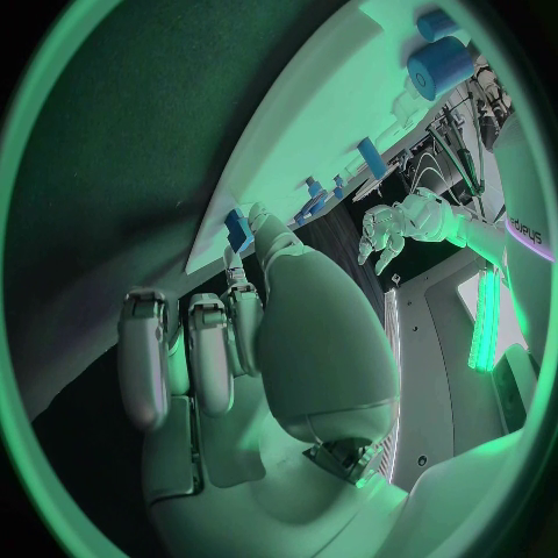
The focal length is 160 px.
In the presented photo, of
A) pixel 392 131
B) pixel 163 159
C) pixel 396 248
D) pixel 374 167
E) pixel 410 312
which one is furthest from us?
pixel 410 312

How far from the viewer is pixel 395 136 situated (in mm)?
182

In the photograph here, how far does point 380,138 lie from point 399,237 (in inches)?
8.23

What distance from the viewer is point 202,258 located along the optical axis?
18.4 cm

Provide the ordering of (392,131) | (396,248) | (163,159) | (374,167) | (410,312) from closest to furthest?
(163,159) < (374,167) < (392,131) < (396,248) < (410,312)

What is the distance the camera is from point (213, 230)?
0.13 meters

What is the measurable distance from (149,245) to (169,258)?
39 millimetres

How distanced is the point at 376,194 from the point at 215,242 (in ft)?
8.68

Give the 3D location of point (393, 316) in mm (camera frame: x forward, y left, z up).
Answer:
(2130, -1969, -505)

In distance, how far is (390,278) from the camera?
2.51 metres

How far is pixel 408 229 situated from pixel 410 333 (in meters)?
2.20

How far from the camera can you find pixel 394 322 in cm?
203.0

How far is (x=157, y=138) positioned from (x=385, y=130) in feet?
0.90

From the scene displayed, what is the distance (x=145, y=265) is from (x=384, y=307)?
3.24m

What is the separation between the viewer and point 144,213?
0.06m

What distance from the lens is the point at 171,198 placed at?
0.07 metres

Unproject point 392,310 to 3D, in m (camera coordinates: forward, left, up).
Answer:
(2.241, -2.035, -0.446)

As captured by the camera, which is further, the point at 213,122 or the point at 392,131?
the point at 392,131

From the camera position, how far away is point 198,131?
0.05 m

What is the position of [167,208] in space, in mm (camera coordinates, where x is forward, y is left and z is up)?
(75, 62, 33)

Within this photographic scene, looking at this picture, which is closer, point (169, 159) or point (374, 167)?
point (169, 159)

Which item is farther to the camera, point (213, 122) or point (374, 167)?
point (374, 167)

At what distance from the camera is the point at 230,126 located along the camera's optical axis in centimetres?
5.8
